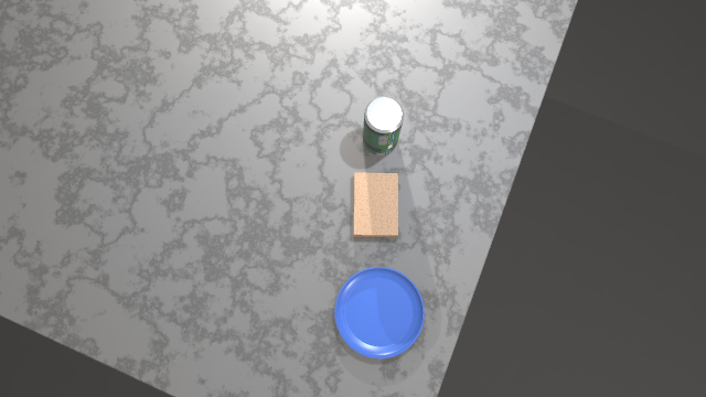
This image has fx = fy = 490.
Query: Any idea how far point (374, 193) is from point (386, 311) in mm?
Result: 208
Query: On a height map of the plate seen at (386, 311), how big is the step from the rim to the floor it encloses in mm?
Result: 12
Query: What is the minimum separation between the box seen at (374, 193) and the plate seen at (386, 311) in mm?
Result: 54
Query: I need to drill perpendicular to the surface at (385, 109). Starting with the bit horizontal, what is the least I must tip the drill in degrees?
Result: 90
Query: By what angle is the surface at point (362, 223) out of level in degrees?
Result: 0
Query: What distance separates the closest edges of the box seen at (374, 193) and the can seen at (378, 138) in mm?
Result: 39
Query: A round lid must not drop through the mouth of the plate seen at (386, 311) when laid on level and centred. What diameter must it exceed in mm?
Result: 148
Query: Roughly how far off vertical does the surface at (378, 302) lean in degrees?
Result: 90
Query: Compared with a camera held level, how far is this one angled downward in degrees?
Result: 76
